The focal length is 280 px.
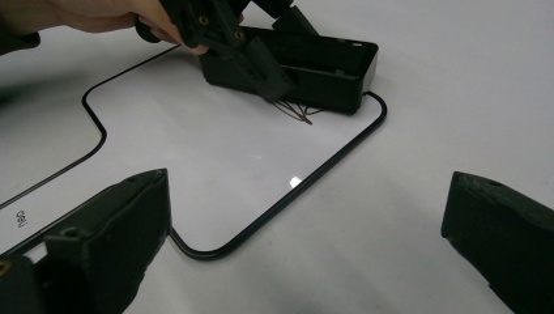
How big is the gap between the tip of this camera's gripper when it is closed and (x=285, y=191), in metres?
0.051

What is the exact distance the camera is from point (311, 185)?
164 millimetres

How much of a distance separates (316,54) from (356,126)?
54 mm

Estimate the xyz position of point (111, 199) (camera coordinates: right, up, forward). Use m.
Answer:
(-0.041, -0.010, 0.070)

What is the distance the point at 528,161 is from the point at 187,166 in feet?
0.657

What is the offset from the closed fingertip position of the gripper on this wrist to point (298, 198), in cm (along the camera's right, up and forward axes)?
(0.4, -1.4, 4.8)

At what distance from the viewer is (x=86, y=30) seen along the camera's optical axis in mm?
211

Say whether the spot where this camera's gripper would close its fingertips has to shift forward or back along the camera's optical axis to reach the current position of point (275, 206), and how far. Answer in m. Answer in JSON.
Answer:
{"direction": "forward", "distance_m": 0.044}

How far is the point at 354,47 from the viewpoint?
18.6 cm

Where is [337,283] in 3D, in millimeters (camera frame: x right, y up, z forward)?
(29, -58, 130)

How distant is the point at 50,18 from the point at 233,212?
7.72 inches

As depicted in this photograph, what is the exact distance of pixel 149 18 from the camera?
0.189 meters

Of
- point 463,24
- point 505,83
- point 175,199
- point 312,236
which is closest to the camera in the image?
point 312,236

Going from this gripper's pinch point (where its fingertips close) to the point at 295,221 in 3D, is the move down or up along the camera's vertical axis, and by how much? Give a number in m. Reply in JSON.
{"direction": "down", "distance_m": 0.026}

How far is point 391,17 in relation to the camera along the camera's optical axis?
0.273 meters

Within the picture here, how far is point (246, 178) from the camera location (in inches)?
6.71

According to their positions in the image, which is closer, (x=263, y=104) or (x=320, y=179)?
(x=320, y=179)

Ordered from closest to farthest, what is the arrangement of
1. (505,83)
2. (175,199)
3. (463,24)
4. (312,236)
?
1. (312,236)
2. (175,199)
3. (505,83)
4. (463,24)

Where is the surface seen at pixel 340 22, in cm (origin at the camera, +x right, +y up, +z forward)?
(6.3, 13.2, 27.7)

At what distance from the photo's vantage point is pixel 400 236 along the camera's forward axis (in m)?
0.141

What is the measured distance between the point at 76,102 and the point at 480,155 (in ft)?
0.995

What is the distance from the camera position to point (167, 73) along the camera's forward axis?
0.250 m

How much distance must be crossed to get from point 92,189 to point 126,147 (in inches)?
1.40

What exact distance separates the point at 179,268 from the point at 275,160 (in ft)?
0.263

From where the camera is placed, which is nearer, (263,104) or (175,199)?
(175,199)

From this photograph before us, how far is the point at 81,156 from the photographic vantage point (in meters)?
0.199

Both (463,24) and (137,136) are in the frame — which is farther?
(463,24)
